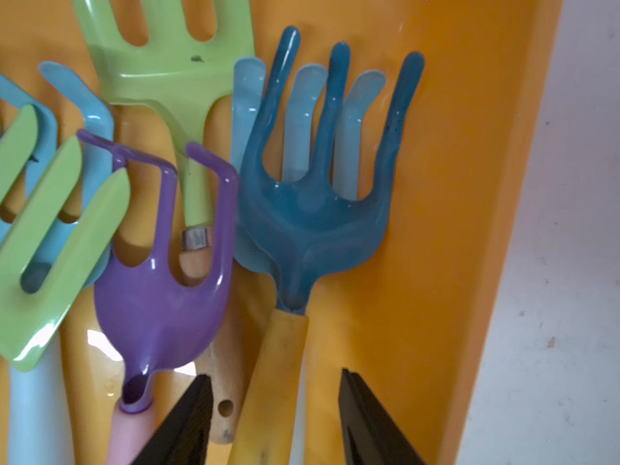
Prompt: Find the depth of pixel (196,55). Report lengths in mm.
Response: 122 mm.

Prompt: How much distance separates the camera from pixel (407,110)? Report lengths in mm.
Response: 131 mm.

Prompt: Is pixel (189,299) nearer the camera than pixel (315,3) is? Return a boolean.
Response: True

Prompt: What's the z-distance of pixel (318,41) from the camera? Report lengths in mm.
Response: 140 mm.

Prompt: Estimate the real-world distance between pixel (318,41) and pixel (193,245). Report lengths in mm.
Response: 109 mm.

Prompt: Using depth, how far is pixel (407,110) from pixel (196,55)? Report lengths in mm.
Response: 97 mm.

